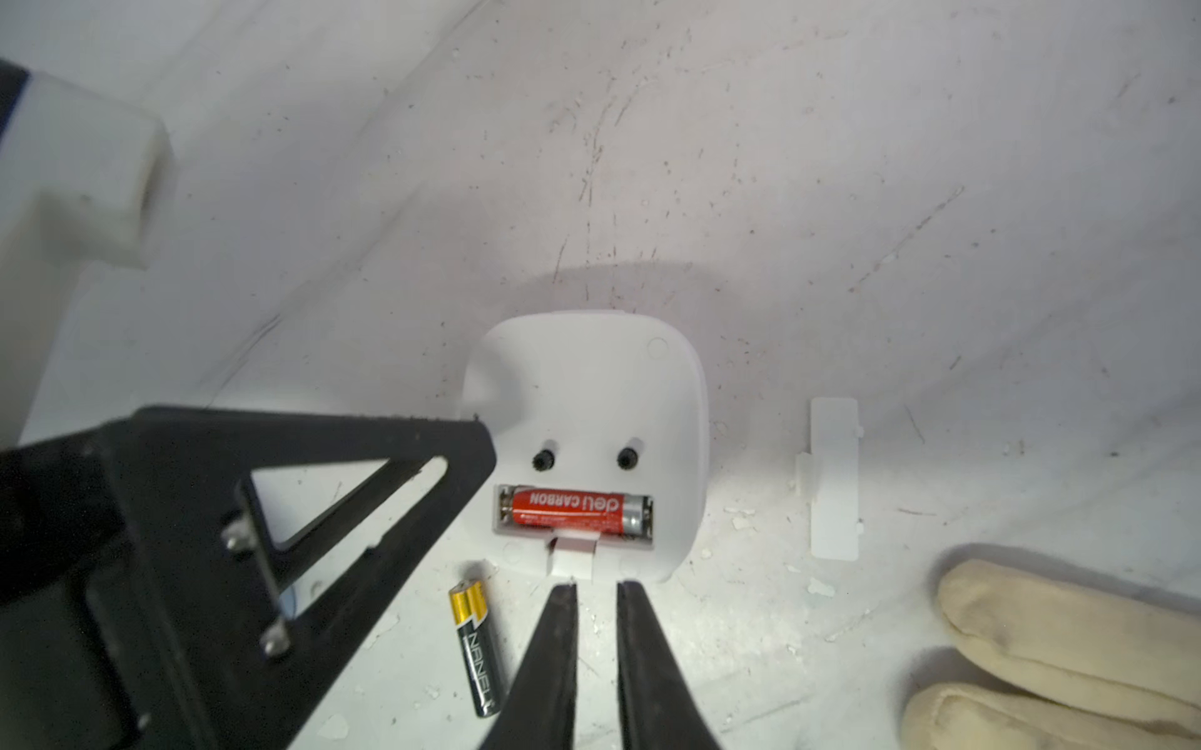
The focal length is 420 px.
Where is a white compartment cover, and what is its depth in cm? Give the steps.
Position in the image: (835, 480)
Edges: (796, 478), (858, 479)
Size in the image = √((858 - 796)² + (479 - 478)²) = 62 px
True size ≈ 2.3 cm
Depth = focal length × true size / size in the image = 420 × 2.3 / 62 = 15.6 cm
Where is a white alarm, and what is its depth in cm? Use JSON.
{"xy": [585, 397], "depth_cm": 14.9}
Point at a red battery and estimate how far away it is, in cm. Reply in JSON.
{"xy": [575, 512], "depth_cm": 14.7}
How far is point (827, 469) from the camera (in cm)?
16.5
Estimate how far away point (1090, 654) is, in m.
0.134
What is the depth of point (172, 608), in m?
0.071
